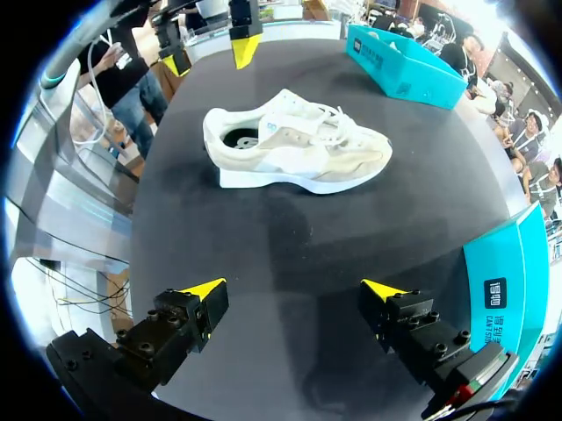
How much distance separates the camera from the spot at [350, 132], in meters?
The spot at [350, 132] sits about 0.22 m away.
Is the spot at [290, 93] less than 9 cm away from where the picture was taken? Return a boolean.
False
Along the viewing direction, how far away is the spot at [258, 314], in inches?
Approximately 9 in.
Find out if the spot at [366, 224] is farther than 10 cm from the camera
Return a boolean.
True
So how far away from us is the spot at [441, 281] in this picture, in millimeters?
Depth: 223 mm.
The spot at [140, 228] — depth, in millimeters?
About 274 mm from the camera.
